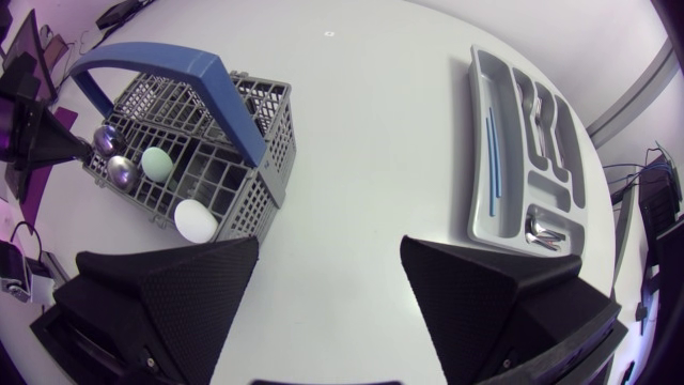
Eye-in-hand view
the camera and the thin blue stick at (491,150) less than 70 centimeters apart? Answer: yes
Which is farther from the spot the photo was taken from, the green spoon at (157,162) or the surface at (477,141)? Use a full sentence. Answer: Between the green spoon at (157,162) and the surface at (477,141), the greater distance from the camera belongs to the surface at (477,141).
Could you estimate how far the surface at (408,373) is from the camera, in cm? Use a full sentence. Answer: Along the camera's viewing axis, the surface at (408,373) is 20.8 centimeters out.
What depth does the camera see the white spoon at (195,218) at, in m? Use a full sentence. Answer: The depth of the white spoon at (195,218) is 0.145 meters.
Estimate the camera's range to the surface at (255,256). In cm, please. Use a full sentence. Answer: In camera coordinates, the surface at (255,256) has a depth of 10.2 centimeters.
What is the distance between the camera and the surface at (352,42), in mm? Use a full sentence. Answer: Seen from the camera, the surface at (352,42) lies at a depth of 406 millimeters.
